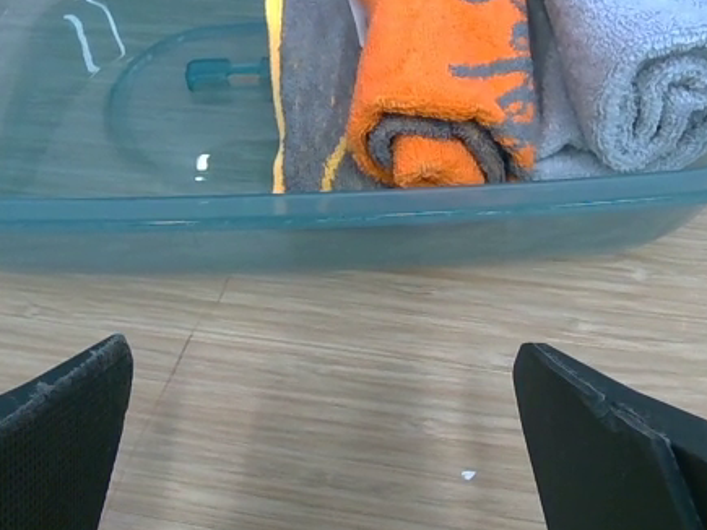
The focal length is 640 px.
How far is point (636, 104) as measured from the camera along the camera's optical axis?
215mm

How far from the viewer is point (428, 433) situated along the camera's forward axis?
20.1 centimetres

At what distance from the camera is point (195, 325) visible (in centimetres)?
22.7

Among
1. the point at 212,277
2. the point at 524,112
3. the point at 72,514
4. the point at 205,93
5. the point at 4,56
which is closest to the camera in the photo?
the point at 72,514

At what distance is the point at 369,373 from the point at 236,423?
0.047 meters

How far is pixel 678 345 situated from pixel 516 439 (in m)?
0.066

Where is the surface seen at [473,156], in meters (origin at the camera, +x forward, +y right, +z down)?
(0.210, 0.039, -0.035)

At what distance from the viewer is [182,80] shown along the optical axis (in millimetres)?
293

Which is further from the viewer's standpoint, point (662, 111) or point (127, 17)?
point (127, 17)

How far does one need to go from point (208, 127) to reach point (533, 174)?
0.458 feet

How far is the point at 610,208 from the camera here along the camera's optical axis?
158 mm

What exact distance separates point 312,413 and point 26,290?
12.2cm

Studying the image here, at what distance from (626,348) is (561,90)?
0.313 feet

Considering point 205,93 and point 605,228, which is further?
point 205,93

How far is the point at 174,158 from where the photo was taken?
0.268 m

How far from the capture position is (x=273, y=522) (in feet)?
0.620

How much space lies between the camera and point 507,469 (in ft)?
0.636

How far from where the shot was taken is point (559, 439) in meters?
0.124

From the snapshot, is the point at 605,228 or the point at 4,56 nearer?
the point at 605,228

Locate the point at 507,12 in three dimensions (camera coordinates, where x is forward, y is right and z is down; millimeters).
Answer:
(218, 52, -85)

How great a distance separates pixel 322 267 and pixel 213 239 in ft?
0.136

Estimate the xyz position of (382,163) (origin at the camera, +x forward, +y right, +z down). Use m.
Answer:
(0.211, 0.010, -0.033)

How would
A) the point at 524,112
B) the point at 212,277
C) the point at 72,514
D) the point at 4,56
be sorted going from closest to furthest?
1. the point at 72,514
2. the point at 524,112
3. the point at 212,277
4. the point at 4,56
